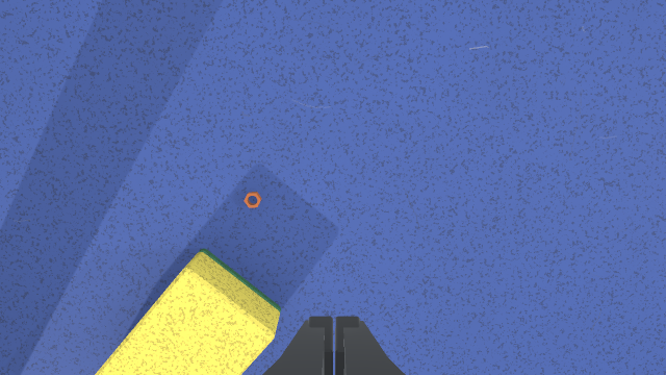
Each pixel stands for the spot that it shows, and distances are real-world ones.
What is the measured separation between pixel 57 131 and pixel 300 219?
16.6 cm

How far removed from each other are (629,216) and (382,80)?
190 millimetres

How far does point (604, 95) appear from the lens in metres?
0.275

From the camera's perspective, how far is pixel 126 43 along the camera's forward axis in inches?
10.52

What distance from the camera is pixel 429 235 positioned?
292 millimetres

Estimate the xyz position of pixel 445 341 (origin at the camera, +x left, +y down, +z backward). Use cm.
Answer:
(-8.0, 10.9, -30.7)

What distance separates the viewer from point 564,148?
28.1 cm

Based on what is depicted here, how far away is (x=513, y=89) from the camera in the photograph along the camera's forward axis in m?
0.274

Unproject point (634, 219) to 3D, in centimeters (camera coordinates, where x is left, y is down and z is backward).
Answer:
(-20.4, 2.1, -29.1)

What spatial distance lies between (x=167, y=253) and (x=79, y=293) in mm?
69

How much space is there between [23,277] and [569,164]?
0.377m

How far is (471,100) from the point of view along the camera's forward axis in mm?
275

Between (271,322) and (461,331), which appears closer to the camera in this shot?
(271,322)

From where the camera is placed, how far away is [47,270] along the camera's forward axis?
295mm

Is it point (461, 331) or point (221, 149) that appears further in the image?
point (461, 331)

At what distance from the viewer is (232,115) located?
0.276 metres
